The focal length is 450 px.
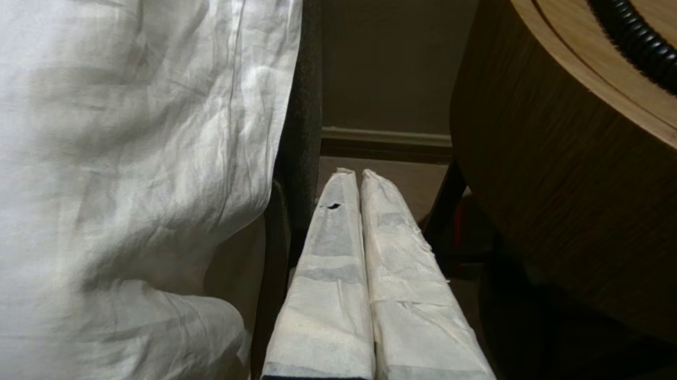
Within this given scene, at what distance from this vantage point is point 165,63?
0.202 m

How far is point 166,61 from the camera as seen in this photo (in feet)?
0.668

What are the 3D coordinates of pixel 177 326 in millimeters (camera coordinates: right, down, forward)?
(-72, 62, 199)

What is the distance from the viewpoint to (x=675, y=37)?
0.889 feet

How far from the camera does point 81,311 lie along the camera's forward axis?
6.17 inches

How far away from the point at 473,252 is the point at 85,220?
719 mm

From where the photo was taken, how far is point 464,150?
0.380m

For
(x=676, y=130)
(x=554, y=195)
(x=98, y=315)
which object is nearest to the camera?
(x=98, y=315)

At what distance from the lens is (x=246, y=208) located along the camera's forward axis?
245 millimetres

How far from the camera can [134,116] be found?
0.605ft

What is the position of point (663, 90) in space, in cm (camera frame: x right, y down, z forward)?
(16.8, -5.1, 24.5)

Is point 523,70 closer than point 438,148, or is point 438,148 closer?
point 523,70

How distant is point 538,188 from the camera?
30.2 centimetres

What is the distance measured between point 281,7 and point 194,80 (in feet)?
0.225

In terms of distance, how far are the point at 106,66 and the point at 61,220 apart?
0.203 ft

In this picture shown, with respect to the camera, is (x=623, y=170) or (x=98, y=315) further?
(x=623, y=170)

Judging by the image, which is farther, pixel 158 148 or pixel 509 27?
pixel 509 27

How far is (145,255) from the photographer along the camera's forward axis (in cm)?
18.6

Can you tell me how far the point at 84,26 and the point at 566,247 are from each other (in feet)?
0.980

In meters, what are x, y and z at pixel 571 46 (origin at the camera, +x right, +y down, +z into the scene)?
(0.127, -0.078, 0.257)

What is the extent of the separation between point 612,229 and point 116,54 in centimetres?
27.4

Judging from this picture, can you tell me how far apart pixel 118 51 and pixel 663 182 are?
0.842 ft

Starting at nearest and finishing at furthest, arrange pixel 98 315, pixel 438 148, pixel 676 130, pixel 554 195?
pixel 98 315 → pixel 676 130 → pixel 554 195 → pixel 438 148
